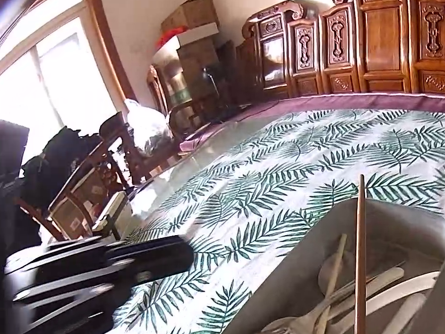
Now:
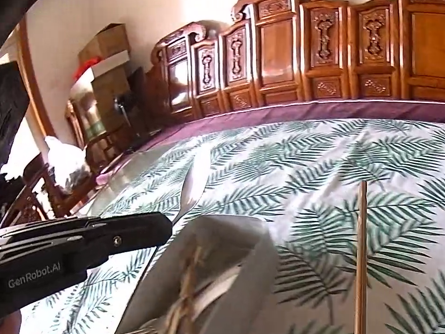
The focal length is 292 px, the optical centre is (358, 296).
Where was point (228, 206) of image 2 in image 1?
[368, 192]
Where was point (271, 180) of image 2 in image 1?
[415, 171]
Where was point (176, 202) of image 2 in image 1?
[295, 177]
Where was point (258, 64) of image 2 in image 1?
[362, 49]
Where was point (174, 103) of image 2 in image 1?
[267, 79]
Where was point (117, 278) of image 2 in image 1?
[218, 253]
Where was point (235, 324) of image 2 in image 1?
out of view
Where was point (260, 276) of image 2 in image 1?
[443, 287]
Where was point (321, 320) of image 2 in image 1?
out of view
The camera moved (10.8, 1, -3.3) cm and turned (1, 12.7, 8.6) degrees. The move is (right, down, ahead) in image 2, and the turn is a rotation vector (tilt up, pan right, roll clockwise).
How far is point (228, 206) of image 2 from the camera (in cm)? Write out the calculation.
Same point in image 1: (368, 192)
Lens distortion: too large to triangulate
Depth ~ 39.4 cm
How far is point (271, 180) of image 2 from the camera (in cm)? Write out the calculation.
Same point in image 1: (415, 171)
Lens distortion: too large to triangulate
Depth ~ 42.6 cm
